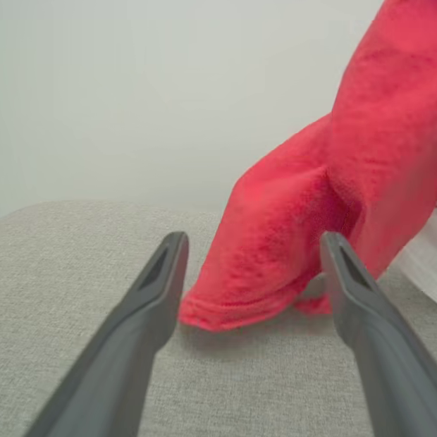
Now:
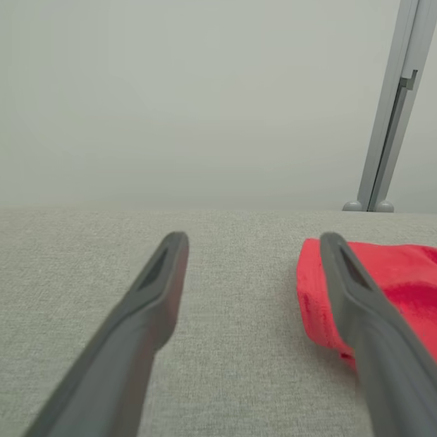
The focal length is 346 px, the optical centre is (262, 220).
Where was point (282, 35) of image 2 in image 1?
[341, 60]
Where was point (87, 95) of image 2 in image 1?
[159, 105]
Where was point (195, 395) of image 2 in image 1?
[257, 366]
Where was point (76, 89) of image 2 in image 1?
[149, 99]
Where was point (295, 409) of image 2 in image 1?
[342, 389]
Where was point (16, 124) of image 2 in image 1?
[94, 126]
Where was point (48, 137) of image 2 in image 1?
[120, 139]
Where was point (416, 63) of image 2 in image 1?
out of view
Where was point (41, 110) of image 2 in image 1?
[117, 115]
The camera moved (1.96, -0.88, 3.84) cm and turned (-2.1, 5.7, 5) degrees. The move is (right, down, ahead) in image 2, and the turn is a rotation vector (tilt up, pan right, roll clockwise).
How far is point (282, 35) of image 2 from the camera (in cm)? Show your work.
In image 1: (341, 60)
Lens distortion: small
Without the rotation = (341, 60) rotated by (2.1, -5.7, -5) degrees = (292, 42)
Shift in x = 292 - 282 = 10 px
Pixels from centre = 292 - 262 = 30 px
Depth = (focal length × move right - pixels from centre × move ahead) / shift = (346 × 1.96 - 30 × 3.84) / 10 = (678.16 - 115.2) / 10 = 562.96 / 10 = 56.3 cm
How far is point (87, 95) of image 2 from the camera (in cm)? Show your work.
In image 1: (159, 105)
Lens distortion: small
Without the rotation = (159, 105) rotated by (2.1, -5.7, -5) degrees = (108, 98)
Shift in x = 108 - 87 = 21 px
Pixels from centre = 108 - 262 = -154 px
Depth = (focal length × move right - pixels from centre × move ahead) / shift = (346 × 1.96 - (-154) × 3.84) / 21 = (678.16 - (-591.36)) / 21 = 1269.52 / 21 = 60.5 cm
